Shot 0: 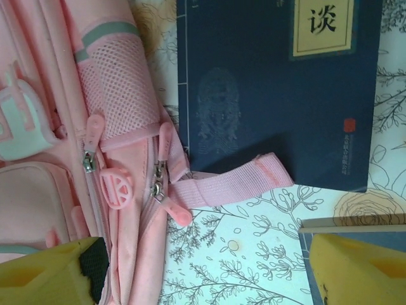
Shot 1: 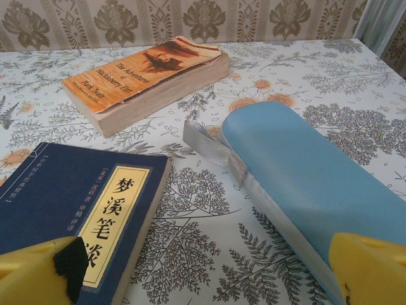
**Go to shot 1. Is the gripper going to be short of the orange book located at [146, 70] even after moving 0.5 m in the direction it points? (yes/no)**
no

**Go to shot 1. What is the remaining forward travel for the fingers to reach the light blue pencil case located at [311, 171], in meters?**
~0.074 m

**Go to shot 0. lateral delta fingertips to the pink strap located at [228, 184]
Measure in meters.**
right 0.016 m

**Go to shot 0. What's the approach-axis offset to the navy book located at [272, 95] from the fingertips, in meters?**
~0.087 m

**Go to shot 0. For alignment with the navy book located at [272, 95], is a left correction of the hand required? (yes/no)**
no

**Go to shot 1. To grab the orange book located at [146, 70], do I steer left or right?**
left

